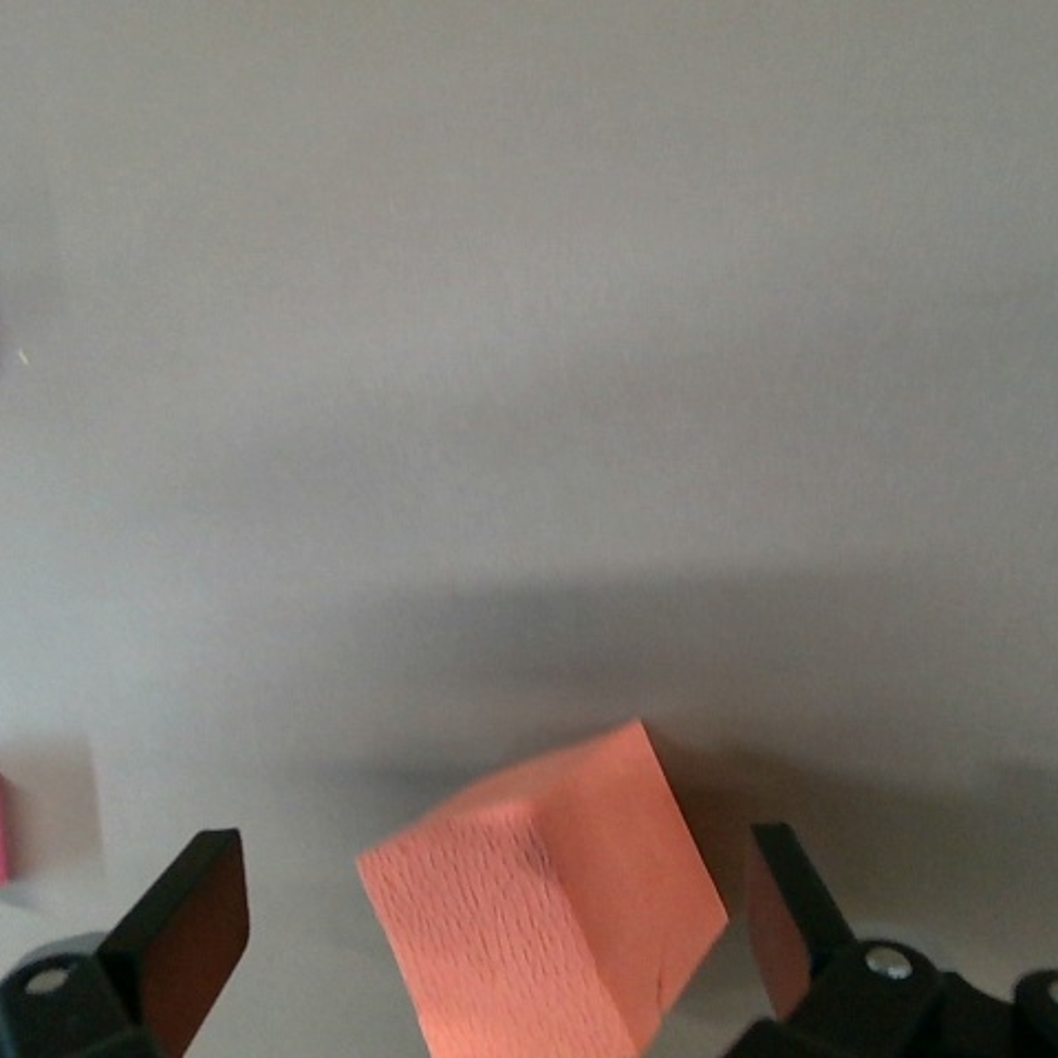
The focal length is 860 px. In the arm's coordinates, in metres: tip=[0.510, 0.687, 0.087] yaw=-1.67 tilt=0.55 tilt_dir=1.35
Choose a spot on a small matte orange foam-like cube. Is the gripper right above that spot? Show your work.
Small matte orange foam-like cube: at (552, 909)
Where the gripper would land: (678, 729)
Gap right in the picture ≈ -0.003 m
Gap up in the picture ≈ -0.023 m
Picture right, in the arm's axes = (cos(yaw), sin(yaw)) = (cos(-1.67), sin(-1.67)) = (-0.099, -0.995)
Picture up, in the arm's axes = (-sin(yaw), cos(yaw)) = (0.995, -0.099)
Move = gap right · picture right + gap up · picture up = -0.003 · (-0.099, -0.995) + (-0.023) · (0.995, -0.099) = (-0.023, 0.005) m
Goal = tip + move = (0.510, 0.687) + (-0.023, 0.005) = (0.487, 0.692) m
Distance to move = √((-0.023)² + 0.005²) = 0.024 m
Lined up (within 0.02 m)? 0.024 ≥ 0.02, so no
